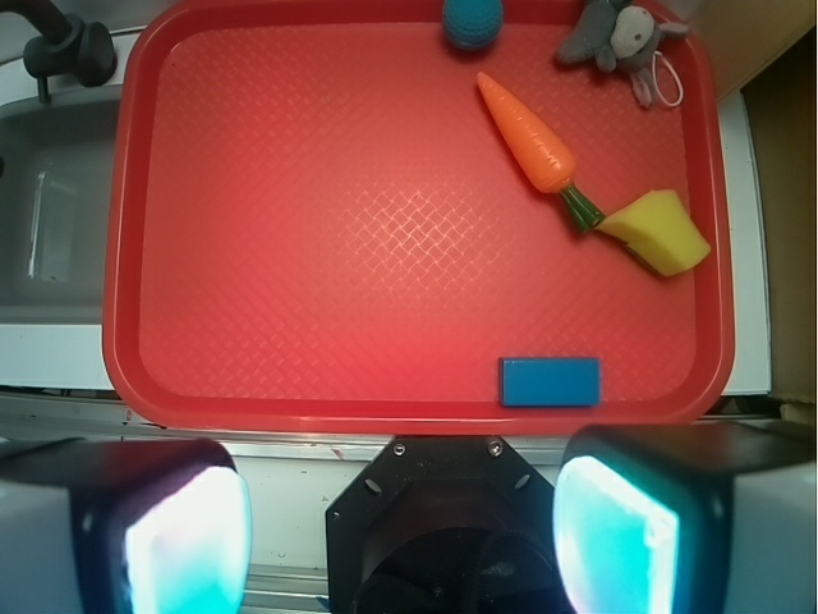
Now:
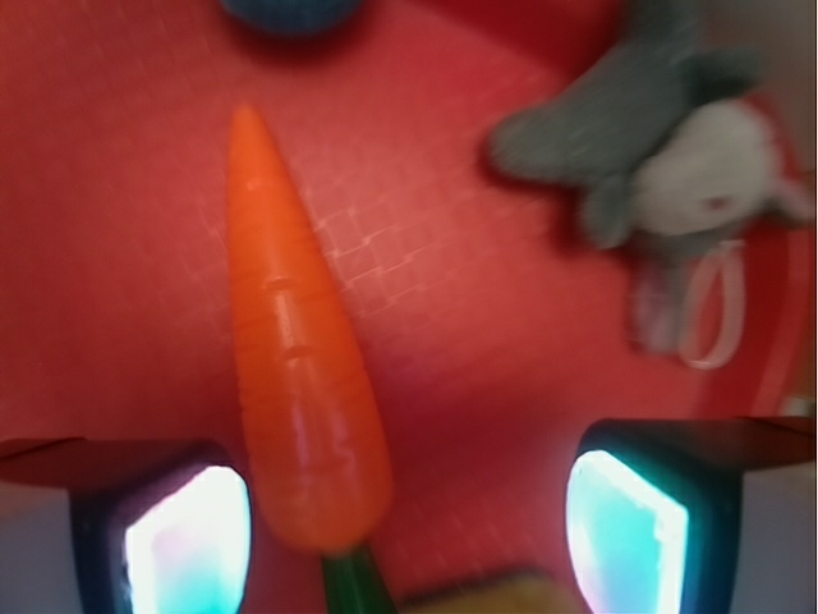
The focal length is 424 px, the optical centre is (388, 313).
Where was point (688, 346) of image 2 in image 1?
[663, 98]
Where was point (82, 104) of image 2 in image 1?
[417, 93]
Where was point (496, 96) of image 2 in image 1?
[550, 42]
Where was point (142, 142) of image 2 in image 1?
[441, 99]
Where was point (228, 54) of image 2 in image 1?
[456, 62]
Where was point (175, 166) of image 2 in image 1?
[455, 103]
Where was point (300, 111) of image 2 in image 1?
[487, 71]
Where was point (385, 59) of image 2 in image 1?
[507, 45]
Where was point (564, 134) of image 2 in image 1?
[580, 41]
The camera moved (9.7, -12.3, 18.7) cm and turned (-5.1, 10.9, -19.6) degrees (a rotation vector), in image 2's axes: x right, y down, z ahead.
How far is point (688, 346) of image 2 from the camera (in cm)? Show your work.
Match in image 1: (663, 98)
Lens distortion: too large to triangulate
Estimated depth ≈ 12.5 cm
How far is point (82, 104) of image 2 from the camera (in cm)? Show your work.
Match in image 1: (417, 93)
Lens distortion: too large to triangulate
Estimated depth ≈ 9.6 cm
